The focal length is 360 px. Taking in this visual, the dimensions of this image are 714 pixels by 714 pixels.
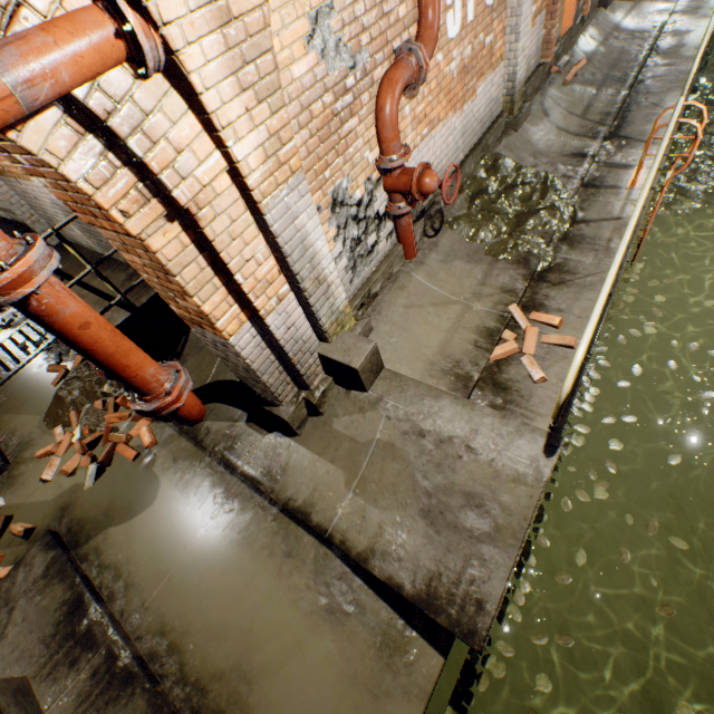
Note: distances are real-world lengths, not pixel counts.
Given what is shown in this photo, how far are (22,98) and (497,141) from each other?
5960 millimetres

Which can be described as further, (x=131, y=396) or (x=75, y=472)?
(x=75, y=472)

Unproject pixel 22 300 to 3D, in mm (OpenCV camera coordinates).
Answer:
(-1476, -249, 1577)

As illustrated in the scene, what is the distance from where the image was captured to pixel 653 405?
7.88m

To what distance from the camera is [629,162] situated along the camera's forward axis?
205 inches

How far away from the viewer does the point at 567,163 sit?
5348mm

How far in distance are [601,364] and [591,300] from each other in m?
1.26

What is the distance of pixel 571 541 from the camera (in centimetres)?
662

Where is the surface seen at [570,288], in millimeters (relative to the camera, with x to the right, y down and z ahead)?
(2471, -794, 4129)

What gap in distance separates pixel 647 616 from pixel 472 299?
6.40m

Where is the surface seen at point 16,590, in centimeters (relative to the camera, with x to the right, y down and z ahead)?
(-354, 243, 371)

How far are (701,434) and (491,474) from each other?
7613 mm

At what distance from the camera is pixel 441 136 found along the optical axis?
173 inches

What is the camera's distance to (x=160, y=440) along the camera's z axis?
4.61m

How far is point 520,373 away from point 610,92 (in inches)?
241

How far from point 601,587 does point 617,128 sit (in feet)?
25.5

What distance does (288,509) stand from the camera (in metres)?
3.52

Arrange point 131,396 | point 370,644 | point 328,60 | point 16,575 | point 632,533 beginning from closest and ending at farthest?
point 131,396 → point 328,60 → point 370,644 → point 16,575 → point 632,533

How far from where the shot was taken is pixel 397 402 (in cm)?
350

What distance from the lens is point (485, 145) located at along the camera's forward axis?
5.34 m

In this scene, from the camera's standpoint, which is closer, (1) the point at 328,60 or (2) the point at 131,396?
(2) the point at 131,396

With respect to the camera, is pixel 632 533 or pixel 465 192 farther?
pixel 632 533

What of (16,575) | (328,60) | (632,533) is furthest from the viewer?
(632,533)
